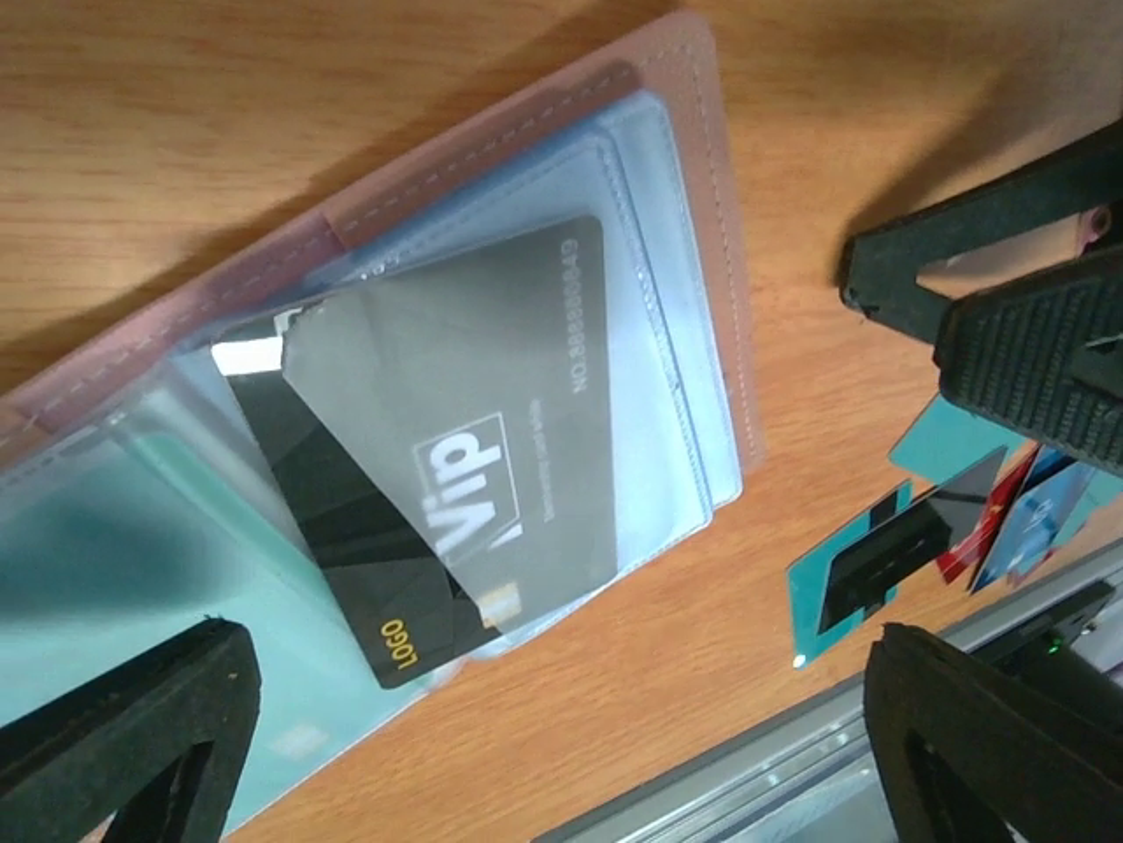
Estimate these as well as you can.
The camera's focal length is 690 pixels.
Reading the photo row by row from the top, which of the black VIP card at (x=446, y=381) or the blue VIP card at (x=809, y=575) would you reach first? The black VIP card
Someone faces the lens and wants the blue VIP card at (x=809, y=575). Starting from the black VIP card at (x=446, y=381), which way should they reach, their left or right? Left
In the camera image, which way does the gripper travel when it goes straight from the blue VIP card at (x=809, y=575) over to the black VIP card at (x=446, y=381): left or right? Left
